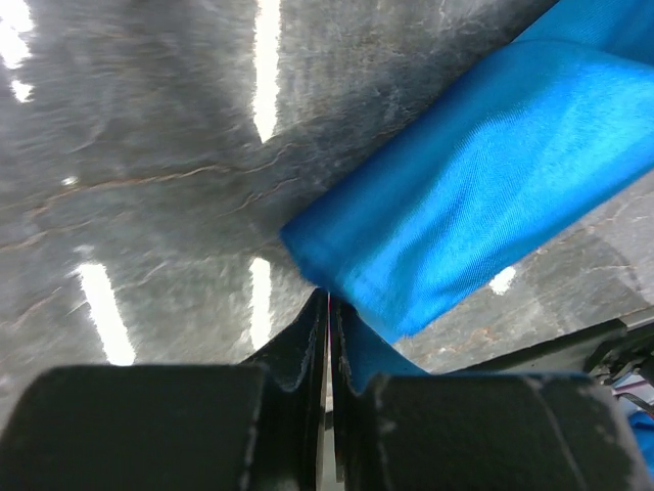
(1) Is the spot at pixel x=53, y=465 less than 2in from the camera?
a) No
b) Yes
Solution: b
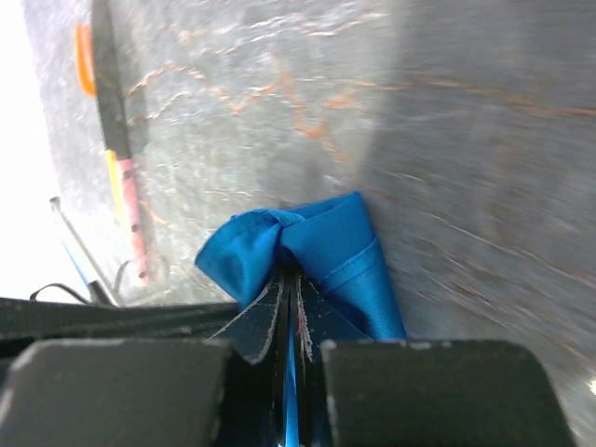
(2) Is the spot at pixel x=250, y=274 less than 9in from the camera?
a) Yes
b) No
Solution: a
